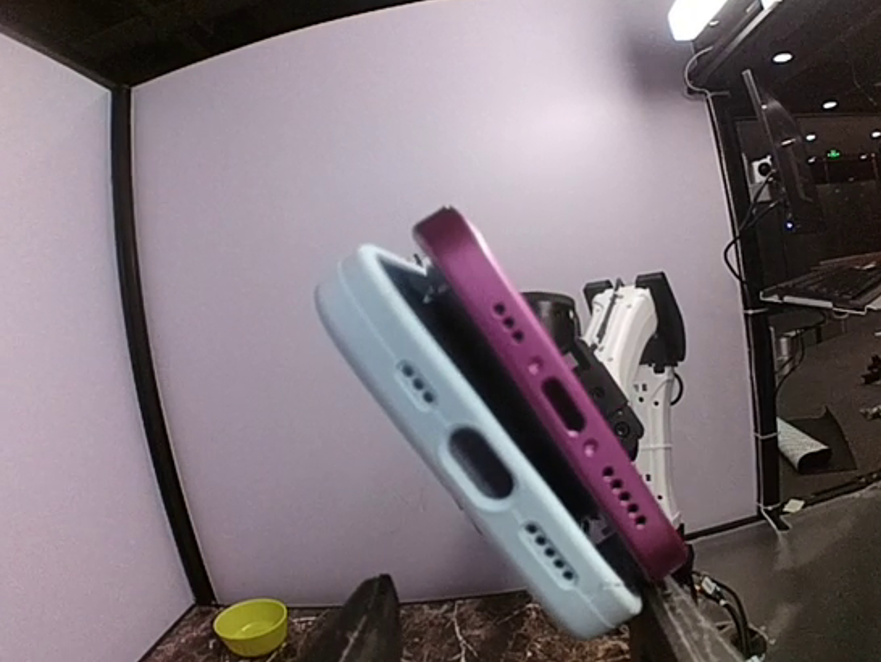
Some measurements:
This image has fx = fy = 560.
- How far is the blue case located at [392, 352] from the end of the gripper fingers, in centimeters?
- approx. 5.4 cm
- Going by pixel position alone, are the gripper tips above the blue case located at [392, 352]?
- no
